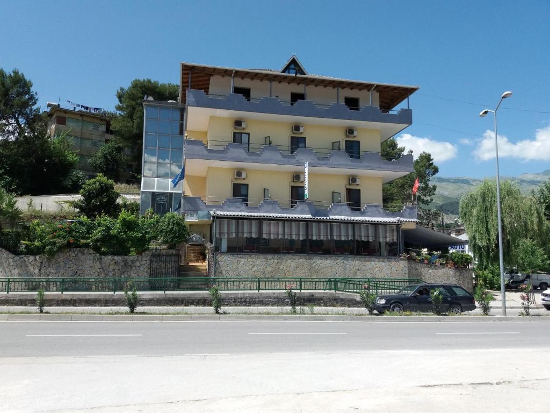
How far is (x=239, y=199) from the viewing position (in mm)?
28891

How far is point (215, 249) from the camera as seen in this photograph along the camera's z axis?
2755 cm

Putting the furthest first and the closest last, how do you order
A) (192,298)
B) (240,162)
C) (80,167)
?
(80,167), (240,162), (192,298)

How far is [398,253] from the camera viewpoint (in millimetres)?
30500

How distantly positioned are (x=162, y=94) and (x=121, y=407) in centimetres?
5309

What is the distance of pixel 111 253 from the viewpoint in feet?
82.9

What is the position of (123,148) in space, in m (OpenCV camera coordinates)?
(-18.43, -7.10, 55.97)

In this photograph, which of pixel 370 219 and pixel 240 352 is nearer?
pixel 240 352

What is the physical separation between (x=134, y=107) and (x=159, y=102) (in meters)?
16.1

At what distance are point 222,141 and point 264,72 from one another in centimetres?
543

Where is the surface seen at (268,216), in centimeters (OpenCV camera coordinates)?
(-39, 62, 2881)

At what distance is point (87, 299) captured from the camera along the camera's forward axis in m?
20.6

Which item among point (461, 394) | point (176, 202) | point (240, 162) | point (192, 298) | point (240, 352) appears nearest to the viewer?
point (461, 394)

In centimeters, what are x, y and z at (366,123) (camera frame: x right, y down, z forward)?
(659, -596, 3322)

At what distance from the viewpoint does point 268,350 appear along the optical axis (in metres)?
11.1

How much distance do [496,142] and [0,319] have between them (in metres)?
23.0

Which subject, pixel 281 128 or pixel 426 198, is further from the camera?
pixel 426 198

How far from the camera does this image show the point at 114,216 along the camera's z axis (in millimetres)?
34938

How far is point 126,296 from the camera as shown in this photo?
18.3 metres

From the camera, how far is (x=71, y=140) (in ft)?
188

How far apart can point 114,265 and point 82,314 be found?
7751 mm

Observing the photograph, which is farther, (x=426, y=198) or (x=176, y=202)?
(x=426, y=198)

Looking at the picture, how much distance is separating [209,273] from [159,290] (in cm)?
576
